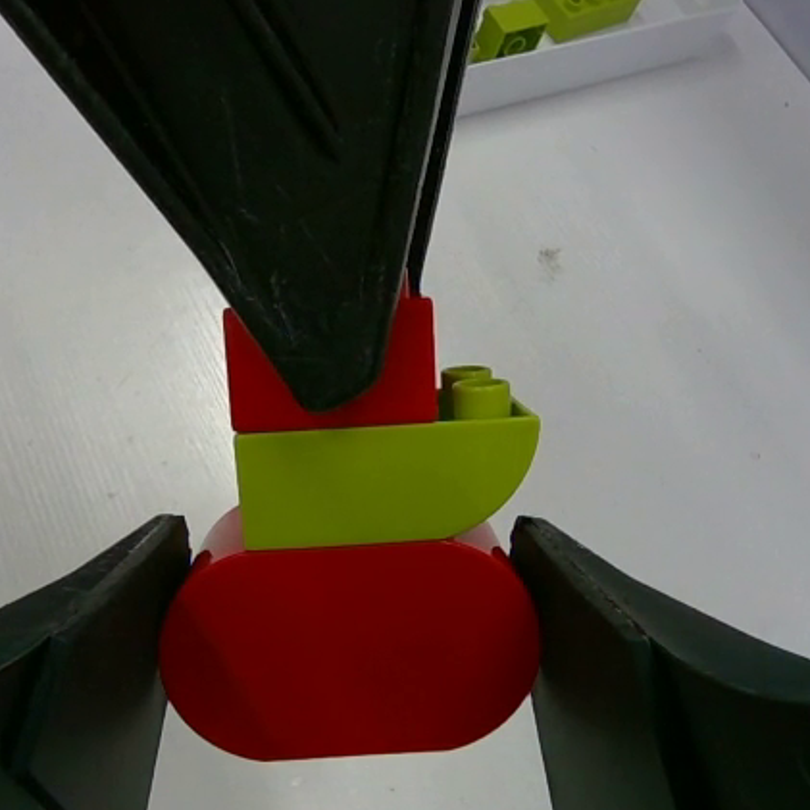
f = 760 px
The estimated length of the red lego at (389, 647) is 6.1 cm.
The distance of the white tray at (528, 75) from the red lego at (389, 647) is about 37.8 cm.
